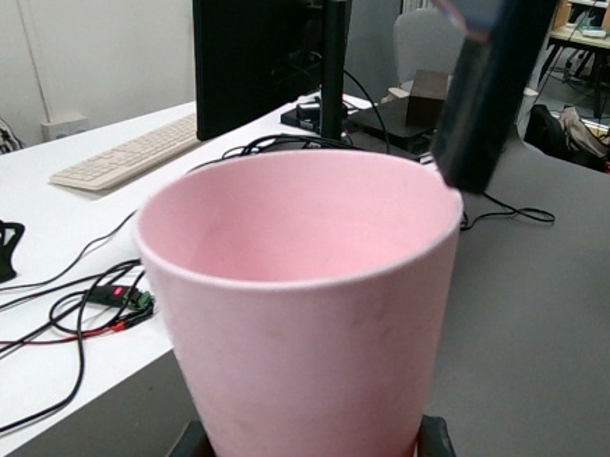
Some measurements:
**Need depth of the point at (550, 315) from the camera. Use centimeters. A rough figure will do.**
73

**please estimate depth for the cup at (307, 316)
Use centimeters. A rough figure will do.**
9

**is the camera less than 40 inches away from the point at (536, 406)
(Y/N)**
Y

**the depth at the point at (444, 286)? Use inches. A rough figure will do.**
4

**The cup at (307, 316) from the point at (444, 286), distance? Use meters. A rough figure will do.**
0.03

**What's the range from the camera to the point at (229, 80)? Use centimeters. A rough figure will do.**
86

